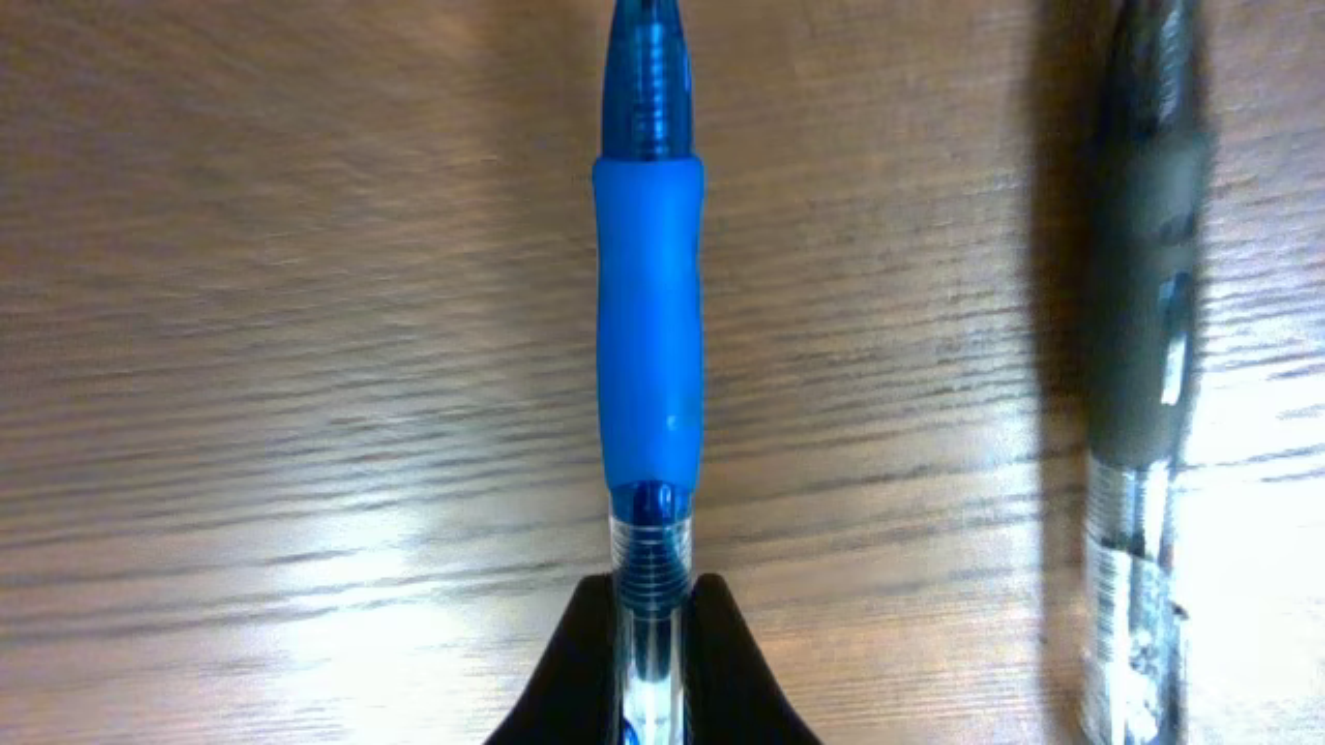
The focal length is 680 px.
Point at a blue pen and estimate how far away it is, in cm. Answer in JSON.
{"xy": [646, 168], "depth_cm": 7.0}
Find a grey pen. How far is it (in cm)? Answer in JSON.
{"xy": [1152, 137], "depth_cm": 7.0}
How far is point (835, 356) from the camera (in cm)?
8.9
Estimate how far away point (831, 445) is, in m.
0.10
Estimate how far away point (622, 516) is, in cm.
8.1
